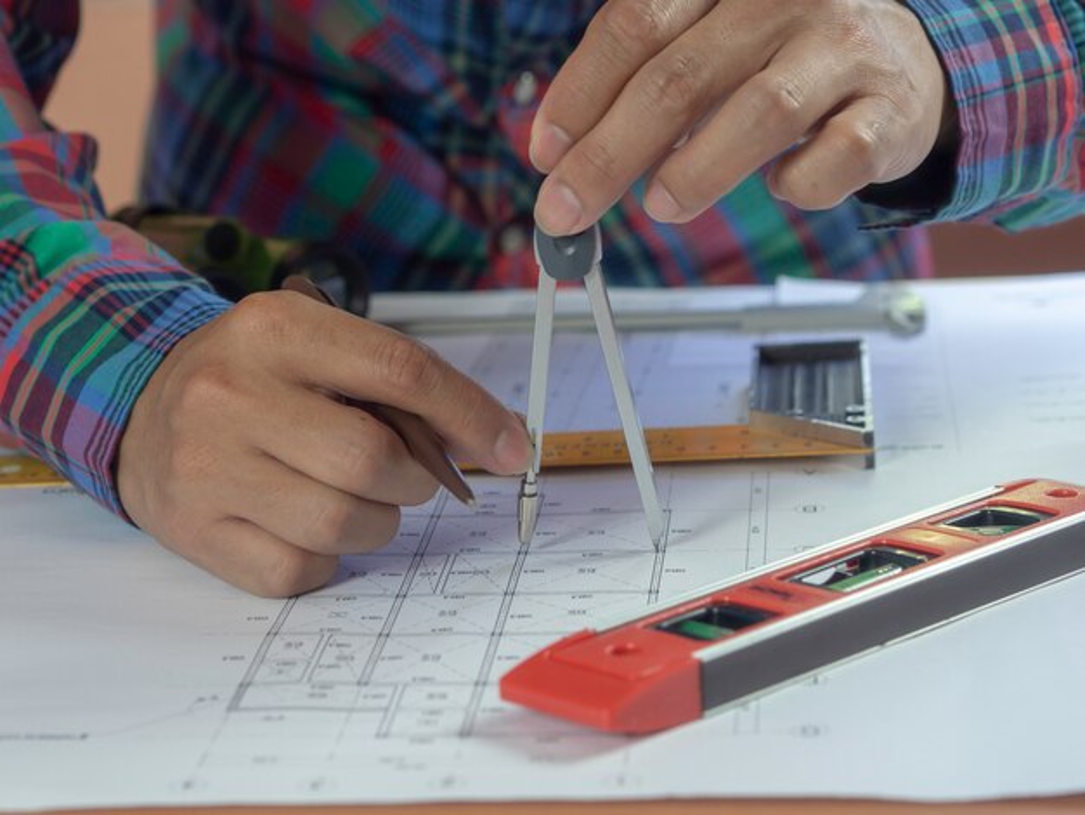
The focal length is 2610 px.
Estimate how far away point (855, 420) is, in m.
1.013
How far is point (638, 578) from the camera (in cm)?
88.9
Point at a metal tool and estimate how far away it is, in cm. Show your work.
Location: (751, 318)
Opposite edges: (376, 318), (922, 312)
Size in the image = sqrt((922 - 376)**2 + (318 - 312)**2) = 546 px
True size ~ 24.8 cm
Distance from the camera = focal length * true size / size in the image = 2610 * 24.8 / 546 = 118.5 cm
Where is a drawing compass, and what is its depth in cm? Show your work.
Location: (590, 273)
Opposite edges: (565, 238), (656, 547)
Size in the image = sqrt((656 - 565)**2 + (547 - 238)**2) = 322 px
True size ~ 11.0 cm
Distance from the camera = focal length * true size / size in the image = 2610 * 11.0 / 322 = 89.2 cm
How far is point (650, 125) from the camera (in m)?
0.889
